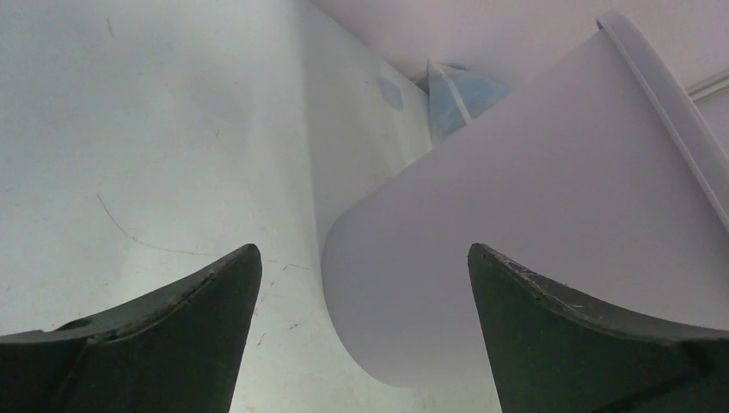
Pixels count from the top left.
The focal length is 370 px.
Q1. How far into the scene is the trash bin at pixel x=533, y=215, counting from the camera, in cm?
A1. approximately 20.7 cm

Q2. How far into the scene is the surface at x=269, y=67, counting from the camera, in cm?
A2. approximately 39.3 cm

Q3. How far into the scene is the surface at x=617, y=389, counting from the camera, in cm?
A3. approximately 6.2 cm

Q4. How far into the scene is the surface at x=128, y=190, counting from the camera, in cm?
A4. approximately 24.2 cm

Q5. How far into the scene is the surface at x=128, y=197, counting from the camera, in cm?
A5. approximately 24.0 cm

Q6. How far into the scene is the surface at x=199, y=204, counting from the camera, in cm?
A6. approximately 27.4 cm

